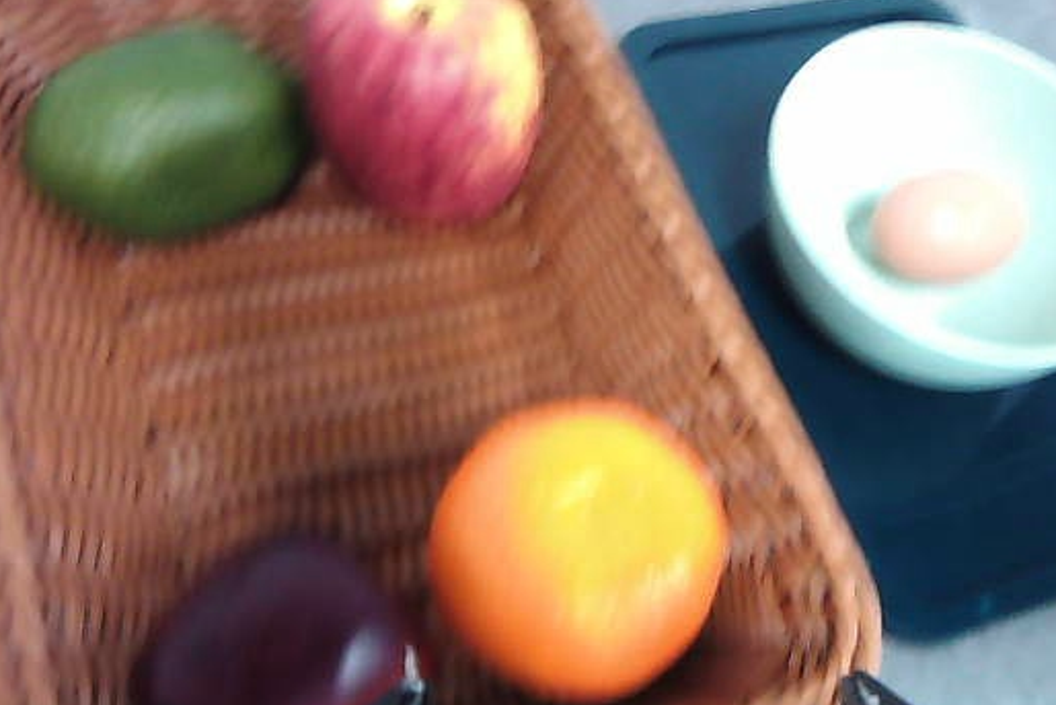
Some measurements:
- which farther the dark red fruit at [286, 644] vs the green fruit at [169, 132]: green fruit
- the green fruit at [169, 132] end-to-end length (inches): 3
- required jaw opening for the large orange fruit at [580, 527] (inches): 3
- the basket at [292, 368] → the dark red fruit at [286, 644] length (inches): 5
- farther target (the large orange fruit at [580, 527], the basket at [292, 368]): basket
- the apple at [424, 81] distance from lens (inches): 10
